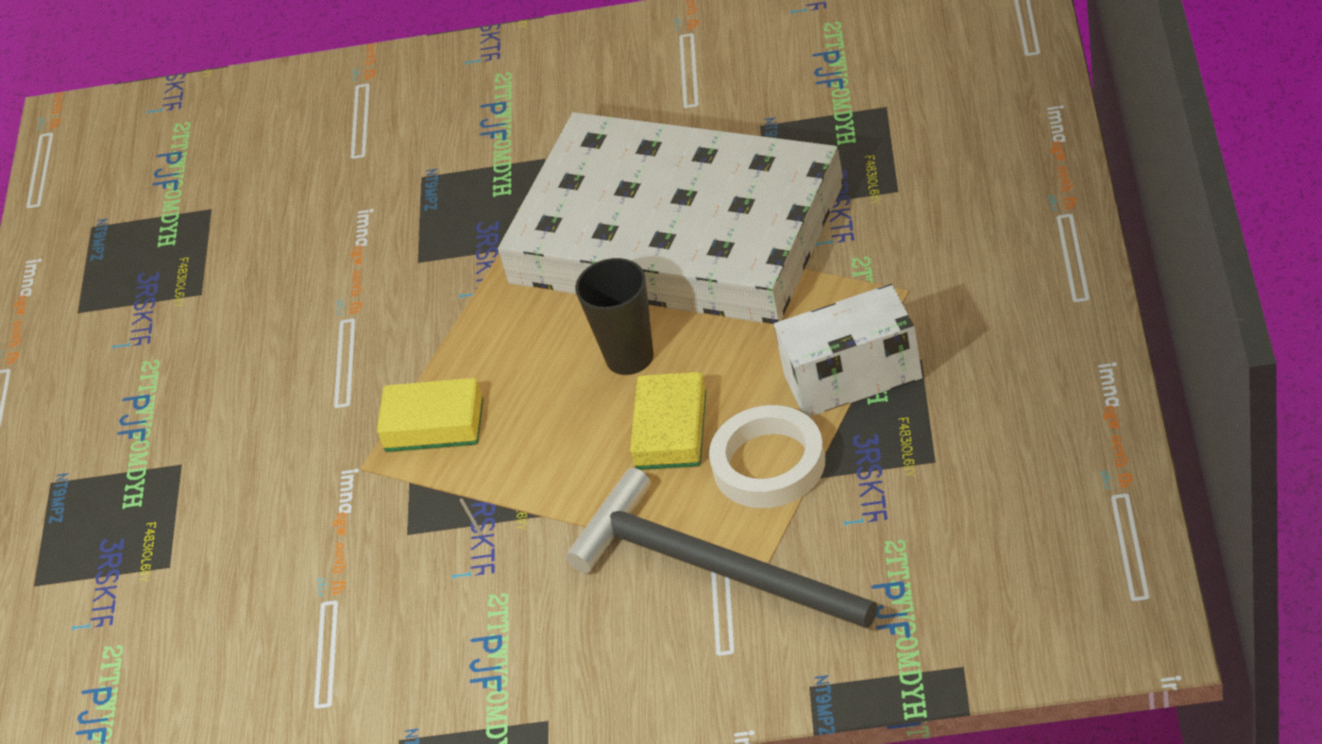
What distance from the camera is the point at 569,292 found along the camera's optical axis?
8.965ft

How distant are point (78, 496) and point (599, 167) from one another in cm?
62.0

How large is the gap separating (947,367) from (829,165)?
269 millimetres

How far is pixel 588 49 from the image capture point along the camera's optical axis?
117.77 inches

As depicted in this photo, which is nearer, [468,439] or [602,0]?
[468,439]

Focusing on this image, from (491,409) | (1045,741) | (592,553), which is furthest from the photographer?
(1045,741)

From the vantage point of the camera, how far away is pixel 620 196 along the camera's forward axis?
2.74 metres

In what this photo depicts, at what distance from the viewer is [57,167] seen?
301.1 cm

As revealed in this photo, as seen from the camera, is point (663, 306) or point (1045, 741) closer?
point (663, 306)

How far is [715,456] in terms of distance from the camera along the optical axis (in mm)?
2520

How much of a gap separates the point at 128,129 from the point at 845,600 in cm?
111.1

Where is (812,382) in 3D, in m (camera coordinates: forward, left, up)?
(2.533, -0.142, -0.010)

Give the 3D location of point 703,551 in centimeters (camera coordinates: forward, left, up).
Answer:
(244.4, -3.9, -16.3)

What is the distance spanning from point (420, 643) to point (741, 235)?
529mm

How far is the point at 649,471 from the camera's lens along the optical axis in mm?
2554

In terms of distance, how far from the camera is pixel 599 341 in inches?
102.94

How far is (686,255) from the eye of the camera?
266.7cm
